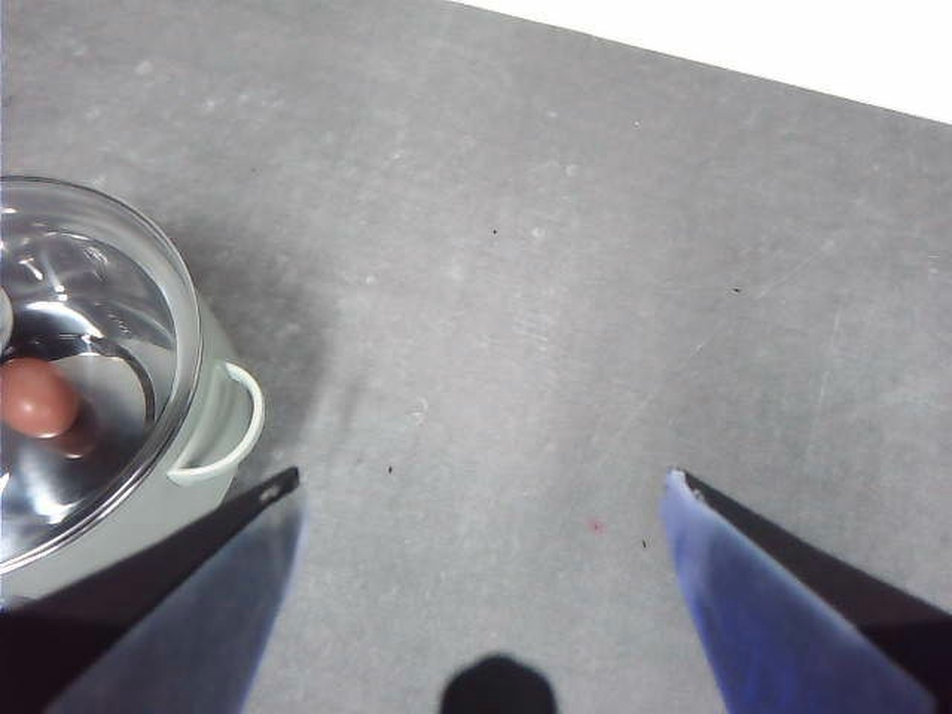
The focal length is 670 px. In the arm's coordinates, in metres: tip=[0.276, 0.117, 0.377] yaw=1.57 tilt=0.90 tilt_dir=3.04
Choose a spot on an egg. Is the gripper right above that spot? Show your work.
Egg: pixel (37, 396)
Where the gripper would land: (410, 662)
Error right in the image ≈ -0.233 m
Error up in the image ≈ 0.132 m
Image right, in the arm's axes = (cos(yaw), sin(yaw)) = (cos(1.57), sin(1.57)) = (0.001, 1.000)
Image up, in the arm's axes = (-sin(yaw), cos(yaw)) = (-1.000, 0.001)
Move = error right × image right + error up × image up = -0.233 × (0.001, 1.000) + 0.132 × (-1.000, 0.001) = (-0.132, -0.233) m
Target = tip + move = (0.276, 0.117) + (-0.132, -0.233) = (0.144, -0.116) m
Distance to move = √((-0.132)² + (-0.233)²) = 0.268 m
Lined up (within 0.02 m)? 0.268 ≥ 0.02, so no
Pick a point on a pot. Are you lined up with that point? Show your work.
Pot: pixel (210, 432)
Where the gripper would land: (410, 662)
Error right in the image ≈ -0.125 m
Error up in the image ≈ 0.108 m
Image right, in the arm's axes = (cos(yaw), sin(yaw)) = (cos(1.57), sin(1.57)) = (0.001, 1.000)
Image up, in the arm's axes = (-sin(yaw), cos(yaw)) = (-1.000, 0.001)
Move = error right × image right + error up × image up = -0.125 × (0.001, 1.000) + 0.108 × (-1.000, 0.001) = (-0.108, -0.125) m
Target = tip + move = (0.276, 0.117) + (-0.108, -0.125) = (0.168, -0.008) m
Distance to move = √((-0.108)² + (-0.125)²) = 0.165 m
Lined up (within 0.02 m)? 0.165 ≥ 0.02, so no
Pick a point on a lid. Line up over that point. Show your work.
Lid: pixel (104, 313)
Where the gripper would land: (410, 662)
Error right in the image ≈ -0.226 m
Error up in the image ≈ 0.212 m
Image right, in the arm's axes = (cos(yaw), sin(yaw)) = (cos(1.57), sin(1.57)) = (0.001, 1.000)
Image up, in the arm's axes = (-sin(yaw), cos(yaw)) = (-1.000, 0.001)
Move = error right × image right + error up × image up = -0.226 × (0.001, 1.000) + 0.212 × (-1.000, 0.001) = (-0.212, -0.226) m
Target = tip + move = (0.276, 0.117) + (-0.212, -0.226) = (0.064, -0.109) m
Distance to move = √((-0.212)² + (-0.226)²) = 0.310 m
Lined up before the move (within 0.02 m)? 0.310 ≥ 0.02, so no
